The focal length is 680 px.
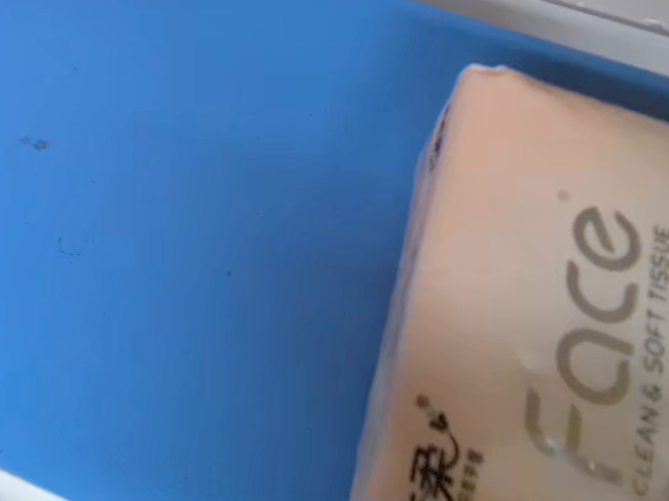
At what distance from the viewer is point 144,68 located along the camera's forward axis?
24.1 centimetres

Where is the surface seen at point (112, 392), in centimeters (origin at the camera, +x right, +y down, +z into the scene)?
(-6.7, 3.9, 19.7)

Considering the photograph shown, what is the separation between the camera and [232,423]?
20.1 cm

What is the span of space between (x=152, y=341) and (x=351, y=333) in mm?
61

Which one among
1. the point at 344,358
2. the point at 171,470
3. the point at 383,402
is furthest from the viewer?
the point at 344,358

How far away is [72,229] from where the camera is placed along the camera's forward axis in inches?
8.40

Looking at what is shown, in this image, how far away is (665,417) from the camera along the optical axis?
0.518ft

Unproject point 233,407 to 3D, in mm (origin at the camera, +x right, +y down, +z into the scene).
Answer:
(-31, 43, 202)

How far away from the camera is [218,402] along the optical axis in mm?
202

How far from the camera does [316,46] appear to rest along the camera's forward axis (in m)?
0.257

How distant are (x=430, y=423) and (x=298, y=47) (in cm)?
15.2

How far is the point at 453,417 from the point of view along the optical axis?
5.95 inches

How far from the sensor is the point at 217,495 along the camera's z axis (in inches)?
7.60

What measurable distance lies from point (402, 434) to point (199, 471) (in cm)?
7.2

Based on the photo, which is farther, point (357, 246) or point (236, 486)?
point (357, 246)

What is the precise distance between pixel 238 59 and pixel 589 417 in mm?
161

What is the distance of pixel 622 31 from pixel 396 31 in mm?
272

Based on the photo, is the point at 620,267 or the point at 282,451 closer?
the point at 620,267

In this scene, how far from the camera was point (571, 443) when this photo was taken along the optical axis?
152 millimetres

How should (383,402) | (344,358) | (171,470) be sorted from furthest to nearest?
1. (344,358)
2. (171,470)
3. (383,402)

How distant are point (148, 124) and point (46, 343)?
8.0cm

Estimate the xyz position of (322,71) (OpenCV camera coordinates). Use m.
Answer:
(-0.006, -0.063, 0.253)

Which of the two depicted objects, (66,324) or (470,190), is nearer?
(470,190)
